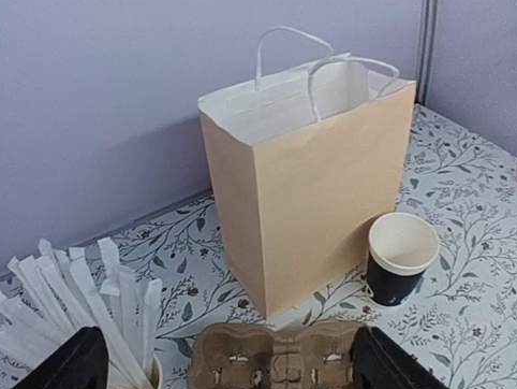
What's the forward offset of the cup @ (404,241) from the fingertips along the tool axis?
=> 10.8 in
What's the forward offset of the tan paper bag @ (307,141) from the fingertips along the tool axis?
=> 8.7 in
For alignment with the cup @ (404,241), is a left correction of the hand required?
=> no
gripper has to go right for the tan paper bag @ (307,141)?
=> yes
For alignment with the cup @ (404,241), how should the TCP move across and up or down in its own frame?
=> 8.7 in right, then 7.1 in down
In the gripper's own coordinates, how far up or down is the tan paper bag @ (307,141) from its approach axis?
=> 1.1 in down
